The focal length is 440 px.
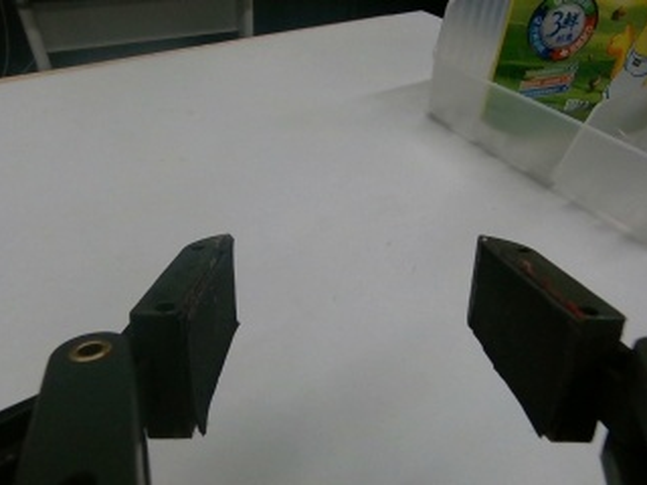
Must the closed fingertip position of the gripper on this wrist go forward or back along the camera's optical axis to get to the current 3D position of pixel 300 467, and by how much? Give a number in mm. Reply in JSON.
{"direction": "forward", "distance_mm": 51}

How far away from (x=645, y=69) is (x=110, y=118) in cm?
40.5

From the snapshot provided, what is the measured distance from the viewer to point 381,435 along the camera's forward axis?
0.580 feet

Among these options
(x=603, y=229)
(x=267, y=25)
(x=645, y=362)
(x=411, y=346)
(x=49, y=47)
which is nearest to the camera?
(x=645, y=362)

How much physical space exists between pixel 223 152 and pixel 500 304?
25.8 cm

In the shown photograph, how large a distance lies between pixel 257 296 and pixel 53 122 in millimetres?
232

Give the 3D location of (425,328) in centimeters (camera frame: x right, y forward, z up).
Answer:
(5.0, 21.8, -4.2)

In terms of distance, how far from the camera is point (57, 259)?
0.23m

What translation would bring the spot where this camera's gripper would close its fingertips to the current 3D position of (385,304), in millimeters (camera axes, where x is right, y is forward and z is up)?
(25, 113, -24)

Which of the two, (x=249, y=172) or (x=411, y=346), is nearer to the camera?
(x=411, y=346)

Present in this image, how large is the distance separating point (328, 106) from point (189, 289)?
1.094ft

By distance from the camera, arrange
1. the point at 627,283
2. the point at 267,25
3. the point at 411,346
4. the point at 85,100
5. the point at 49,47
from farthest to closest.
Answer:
the point at 267,25
the point at 49,47
the point at 85,100
the point at 627,283
the point at 411,346

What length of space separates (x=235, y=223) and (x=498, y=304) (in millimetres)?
191

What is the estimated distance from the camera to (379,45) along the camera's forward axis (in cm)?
50.5

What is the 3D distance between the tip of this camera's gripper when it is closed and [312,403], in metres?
0.09

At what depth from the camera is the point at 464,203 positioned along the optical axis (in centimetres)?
29.7

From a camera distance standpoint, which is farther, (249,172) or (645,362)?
(249,172)

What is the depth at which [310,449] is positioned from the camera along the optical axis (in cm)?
17.0

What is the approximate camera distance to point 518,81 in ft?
1.06

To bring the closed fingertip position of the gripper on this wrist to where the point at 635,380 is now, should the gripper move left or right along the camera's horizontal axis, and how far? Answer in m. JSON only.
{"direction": "right", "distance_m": 0.039}

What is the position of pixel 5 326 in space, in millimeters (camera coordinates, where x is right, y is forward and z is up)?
(-145, 195, -38)

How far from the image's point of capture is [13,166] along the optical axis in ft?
0.92

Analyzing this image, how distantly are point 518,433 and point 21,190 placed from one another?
11.83 inches

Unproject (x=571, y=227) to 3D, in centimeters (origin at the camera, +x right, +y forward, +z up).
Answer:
(16.0, 28.8, 1.0)

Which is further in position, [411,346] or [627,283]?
[627,283]

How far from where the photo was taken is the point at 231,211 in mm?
268

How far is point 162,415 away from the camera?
71mm
